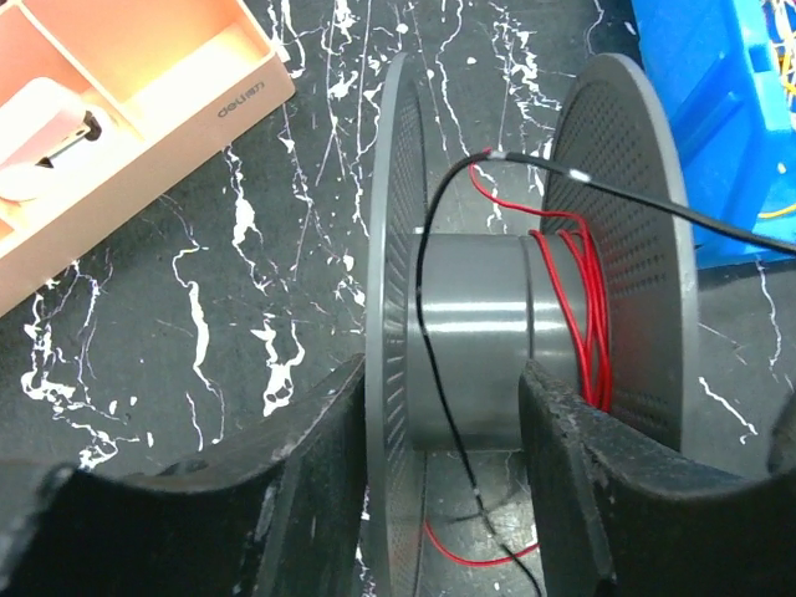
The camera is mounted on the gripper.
### Relative distance to fingertips: is the grey perforated spool at <615, 143> or the blue bin at <709, 59> closer?
grey perforated spool

### By how much should the gripper move forward to bring its tips level with the peach organizer at <171, 62>? In centimeters, please. Roughly is fine. Number only.
24

### In which direction and by how much should the end effector translate sideways to align with the peach organizer at <171, 62>? In centimeters, please. Roughly is fine. Number only. Use signs: + is right.
-17

